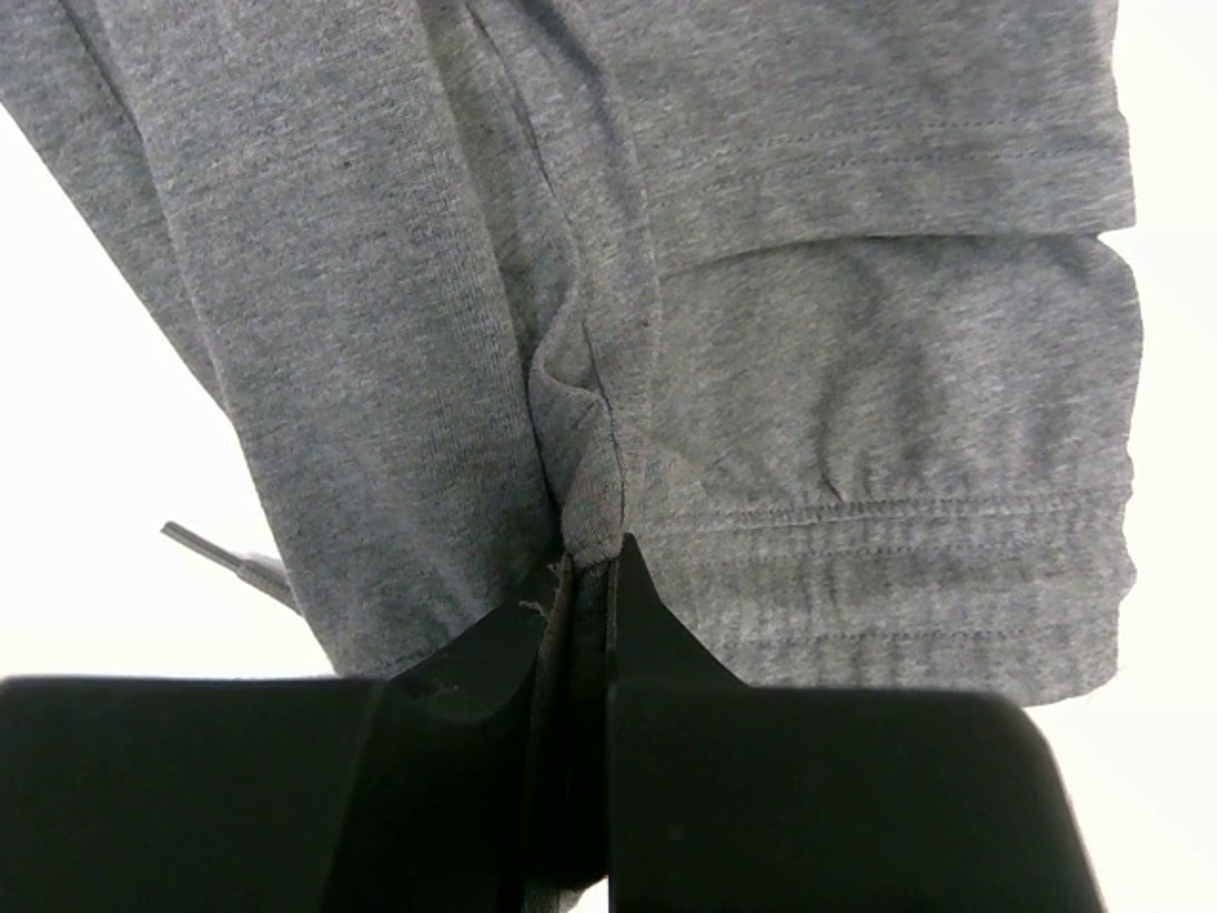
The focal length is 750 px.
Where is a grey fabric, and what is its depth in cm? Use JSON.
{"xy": [746, 286], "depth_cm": 16.2}
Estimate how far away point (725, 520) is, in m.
0.17
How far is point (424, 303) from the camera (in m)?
0.14
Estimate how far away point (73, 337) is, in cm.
16.1
